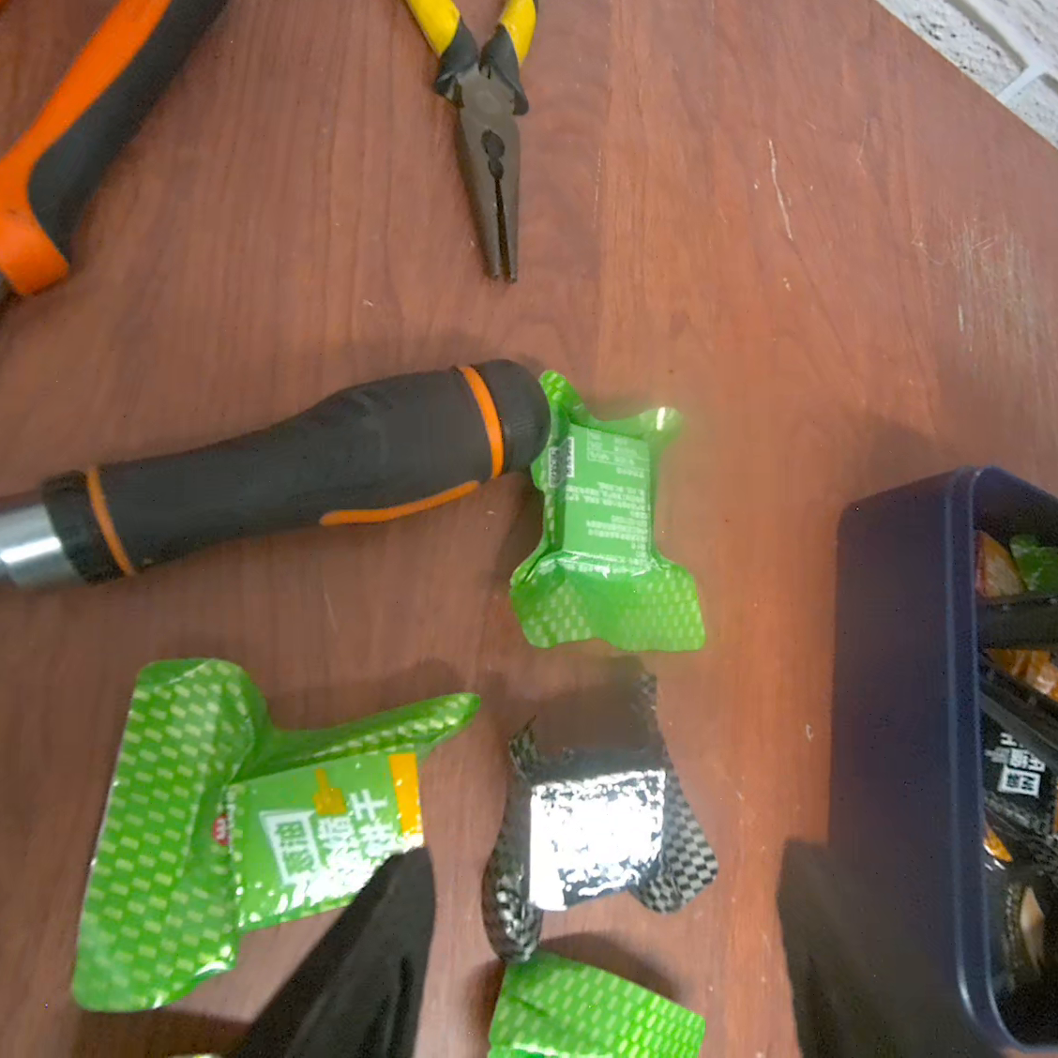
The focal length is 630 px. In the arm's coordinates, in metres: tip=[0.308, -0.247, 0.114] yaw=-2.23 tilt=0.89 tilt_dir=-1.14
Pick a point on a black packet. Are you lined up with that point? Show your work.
Black packet: pixel (604, 831)
Going straight down, the gripper lands at: (436, 796)
Gap right in the image ~ 0.042 m
Gap up in the image ~ -0.009 m
Image right, in the arm's axes = (cos(yaw), sin(yaw)) = (cos(-2.23), sin(-2.23)) = (-0.612, -0.790)
Image up, in the arm's axes = (-sin(yaw), cos(yaw)) = (0.790, -0.612)
Move = gap right * image right + gap up * image up = 0.042 * (-0.612, -0.790) + (-0.009) * (0.790, -0.612) = (-0.033, -0.028) m
Target = tip + move = (0.308, -0.247) + (-0.033, -0.028) = (0.275, -0.275) m
Length of the move = sqrt((-0.033)**2 + (-0.028)**2) = 0.043 m
Lined up (within 0.02 m)? 0.043 >= 0.02, so no
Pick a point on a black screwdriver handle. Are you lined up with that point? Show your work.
Black screwdriver handle: pixel (310, 476)
Going straight down, the gripper lands at: (436, 796)
Gap right in the image ~ -0.044 m
Gap up in the image ~ 0.073 m
Image right, in the arm's axes = (cos(yaw), sin(yaw)) = (cos(-2.23), sin(-2.23)) = (-0.612, -0.790)
Image up, in the arm's axes = (-sin(yaw), cos(yaw)) = (0.790, -0.612)
Move = gap right * image right + gap up * image up = -0.044 * (-0.612, -0.790) + 0.073 * (0.790, -0.612) = (0.085, -0.010) m
Target = tip + move = (0.308, -0.247) + (0.085, -0.010) = (0.393, -0.257) m
Length of the move = sqrt(0.085**2 + (-0.010)**2) = 0.086 m
Lined up (within 0.02 m)? 0.086 >= 0.02, so no
